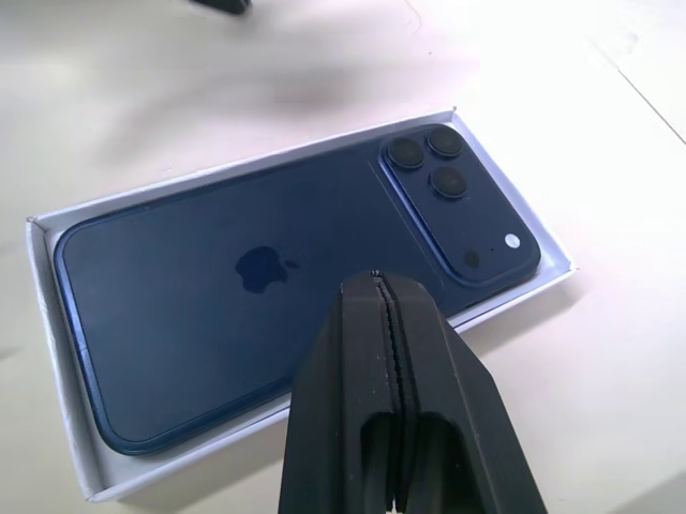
Q1. Pixel x=620, y=87 is how far from the camera?
(A) 427 mm
(B) 244 mm
A1. B

Q2. Estimate how far from the lens pixel x=209, y=224 is.
(A) 242 mm
(B) 80 mm
(C) 139 mm
(D) 422 mm
A2. C

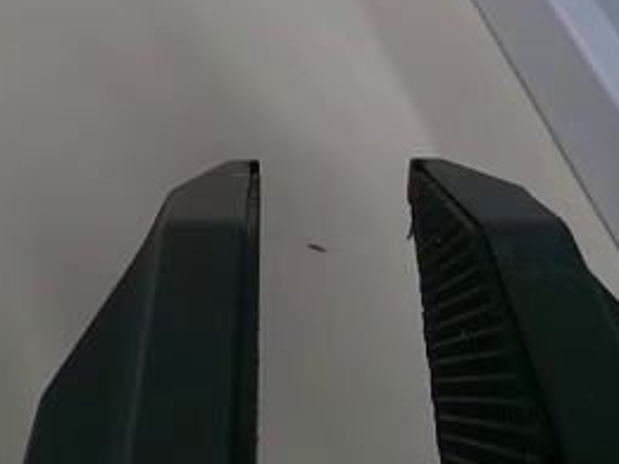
Q3. Pixel x=582, y=124 is how far from the camera?
(A) 165 mm
(B) 305 mm
A3. A

Q4. Estimate how far from the lens pixel x=134, y=305 is.
(A) 35 mm
(B) 9 mm
(C) 17 mm
(D) 71 mm
A4. D

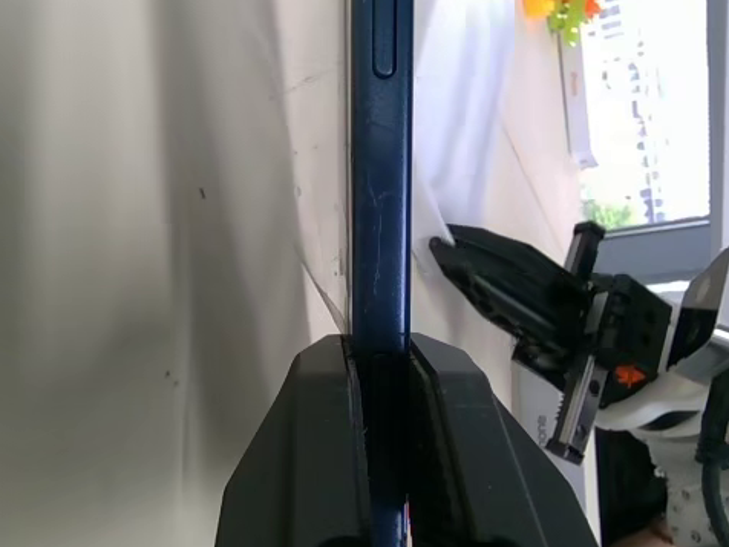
Q5. Pixel x=552, y=302 is how far from the camera?
(A) 868 mm
(B) 475 mm
(C) 260 mm
A5. C

Q6. Estimate how far from the lens pixel x=111, y=81 is.
(A) 250 mm
(B) 123 mm
A6. B

